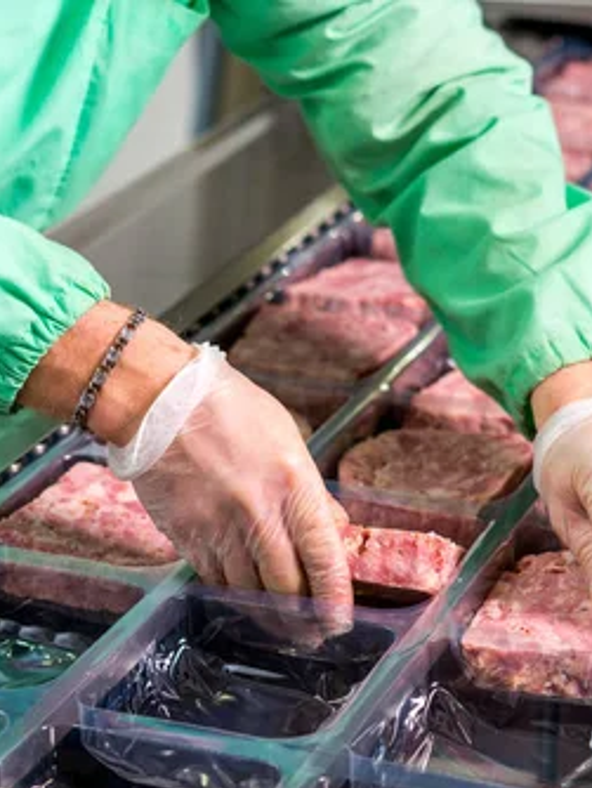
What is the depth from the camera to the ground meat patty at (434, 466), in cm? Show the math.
Edge pixels: (345, 452), (527, 473)
Real span across the line of sight ≈ 21.1 cm
Span in pixels = √((527 - 345)² + (473 - 452)²) = 183 px
Focal length ≈ 1840 px
Distance from the camera = focal length · real span / span in pixels = 1840 · 21.1 / 183 = 212.2 cm
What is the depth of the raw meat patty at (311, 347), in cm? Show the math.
Edge pixels: (240, 337), (404, 347)
Real span across the line of sight ≈ 21.5 cm
Span in pixels = √((404 - 240)² + (347 - 337)²) = 164 px
Distance from the camera = focal length · real span / span in pixels = 1840 · 21.5 / 164 = 241.2 cm
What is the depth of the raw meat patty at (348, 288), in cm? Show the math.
Edge pixels: (288, 285), (429, 316)
Real span across the line of sight ≈ 20.0 cm
Span in pixels = √((429 - 288)² + (316 - 285)²) = 144 px
Distance from the camera = focal length · real span / span in pixels = 1840 · 20.0 / 144 = 255.6 cm
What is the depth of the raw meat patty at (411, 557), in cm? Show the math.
Edge pixels: (345, 541), (462, 553)
Real span across the line of sight ≈ 11.9 cm
Span in pixels = √((462 - 345)² + (553 - 541)²) = 118 px
Distance from the camera = focal length · real span / span in pixels = 1840 · 11.9 / 118 = 185.6 cm
